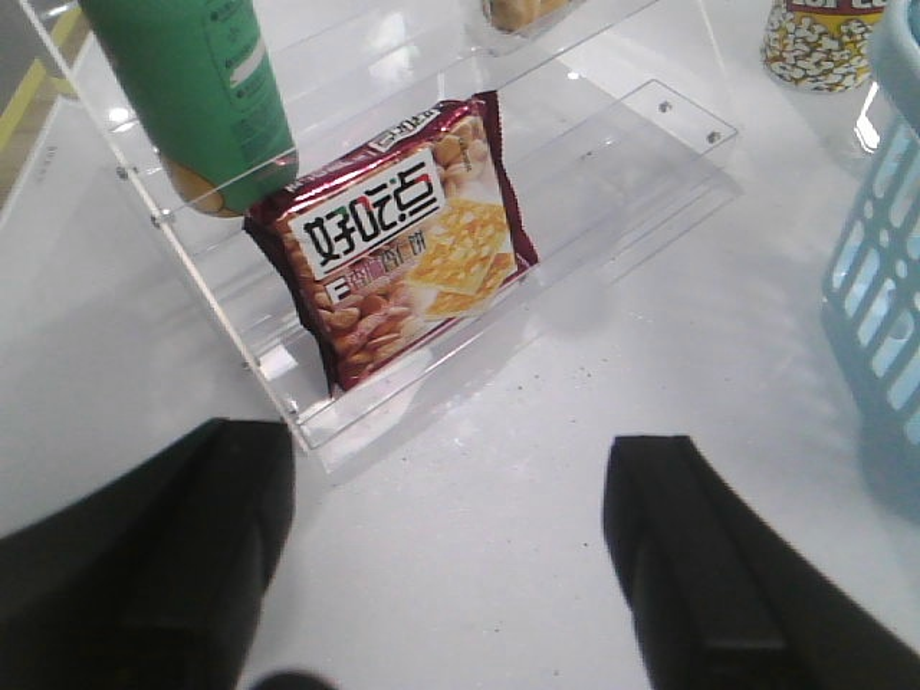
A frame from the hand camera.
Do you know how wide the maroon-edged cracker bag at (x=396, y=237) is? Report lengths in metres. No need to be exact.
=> 0.14 metres
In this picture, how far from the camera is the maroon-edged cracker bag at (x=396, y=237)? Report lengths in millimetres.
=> 361 millimetres
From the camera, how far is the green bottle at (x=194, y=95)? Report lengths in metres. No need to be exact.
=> 0.30 metres
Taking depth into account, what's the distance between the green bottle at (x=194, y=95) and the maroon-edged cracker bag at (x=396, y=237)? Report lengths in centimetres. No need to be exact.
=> 11 centimetres
